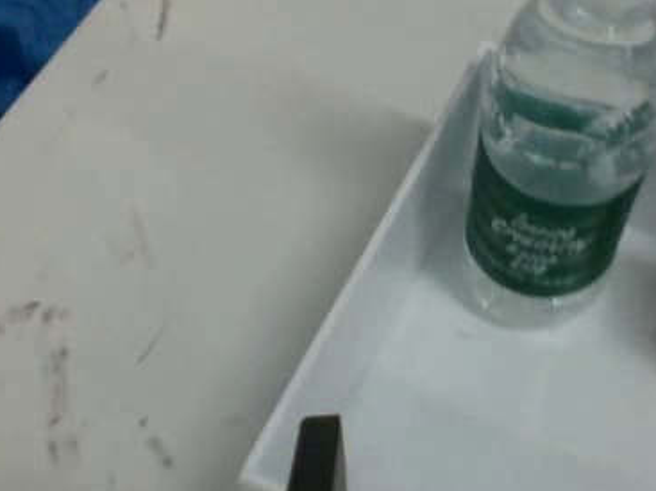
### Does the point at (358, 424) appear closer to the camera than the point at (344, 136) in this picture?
Yes

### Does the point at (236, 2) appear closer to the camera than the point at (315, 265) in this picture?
No

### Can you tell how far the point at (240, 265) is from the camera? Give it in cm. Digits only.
46.1

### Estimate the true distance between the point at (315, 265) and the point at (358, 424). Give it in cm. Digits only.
7.8

